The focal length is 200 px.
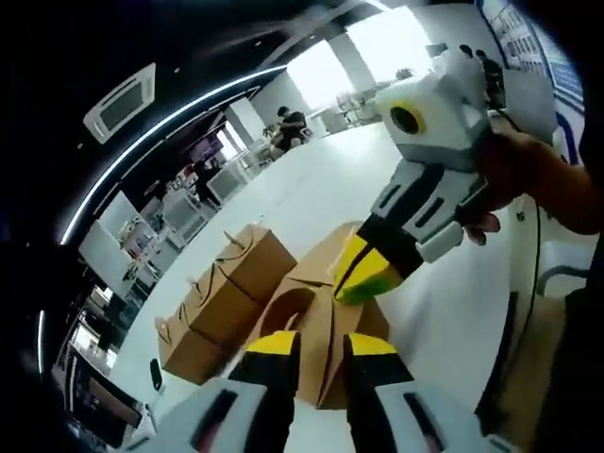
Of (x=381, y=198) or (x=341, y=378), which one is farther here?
(x=381, y=198)

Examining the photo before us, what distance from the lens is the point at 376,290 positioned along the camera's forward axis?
0.13m

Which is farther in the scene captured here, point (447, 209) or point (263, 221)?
point (263, 221)

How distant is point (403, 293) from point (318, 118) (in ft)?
16.23

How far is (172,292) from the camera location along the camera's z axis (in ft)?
1.94

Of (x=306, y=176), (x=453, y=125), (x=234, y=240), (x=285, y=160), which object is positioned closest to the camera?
(x=453, y=125)

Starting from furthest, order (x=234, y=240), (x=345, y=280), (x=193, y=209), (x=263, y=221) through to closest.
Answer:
(x=193, y=209) → (x=263, y=221) → (x=234, y=240) → (x=345, y=280)

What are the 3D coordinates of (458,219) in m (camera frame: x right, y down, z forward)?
(0.087, -0.014, 0.100)

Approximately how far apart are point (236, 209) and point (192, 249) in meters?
0.29

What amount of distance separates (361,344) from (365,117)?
4.84m

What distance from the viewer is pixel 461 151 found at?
0.295 feet

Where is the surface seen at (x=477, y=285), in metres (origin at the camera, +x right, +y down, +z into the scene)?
(0.179, 0.048, 0.165)

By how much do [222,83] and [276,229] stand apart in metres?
4.50

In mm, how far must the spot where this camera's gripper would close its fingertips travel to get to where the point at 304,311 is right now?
32

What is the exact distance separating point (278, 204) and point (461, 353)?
0.58 m

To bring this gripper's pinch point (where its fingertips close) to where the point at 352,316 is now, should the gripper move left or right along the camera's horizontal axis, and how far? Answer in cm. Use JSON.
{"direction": "right", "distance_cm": 2.8}

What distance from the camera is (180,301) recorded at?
0.49 meters

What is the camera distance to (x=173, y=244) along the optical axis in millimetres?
2587

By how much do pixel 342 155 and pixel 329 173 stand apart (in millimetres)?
127

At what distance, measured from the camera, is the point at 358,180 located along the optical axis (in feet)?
1.51

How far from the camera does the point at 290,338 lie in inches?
4.03

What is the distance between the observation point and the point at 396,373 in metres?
0.06

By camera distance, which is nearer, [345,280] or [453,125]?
[453,125]

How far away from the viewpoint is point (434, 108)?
82 mm

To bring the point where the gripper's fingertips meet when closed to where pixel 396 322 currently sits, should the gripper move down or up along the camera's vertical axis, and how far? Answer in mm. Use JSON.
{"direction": "down", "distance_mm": 37}

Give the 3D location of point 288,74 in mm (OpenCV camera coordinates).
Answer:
(-738, -4344, 3726)

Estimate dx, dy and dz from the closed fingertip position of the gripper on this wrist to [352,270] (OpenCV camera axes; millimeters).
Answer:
(29, -30, 22)
